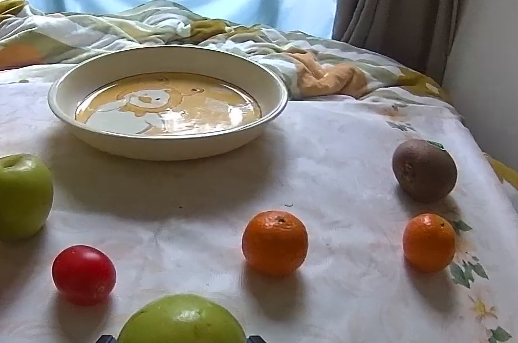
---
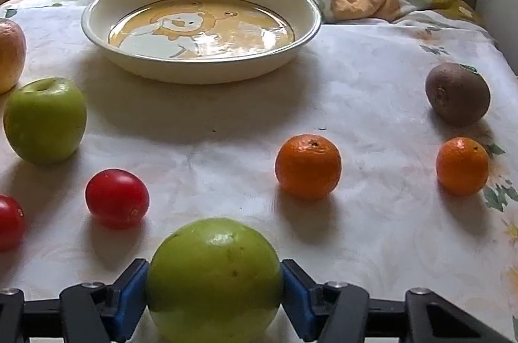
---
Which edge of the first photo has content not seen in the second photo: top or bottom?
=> Top
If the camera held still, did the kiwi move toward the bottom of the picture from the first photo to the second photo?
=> No
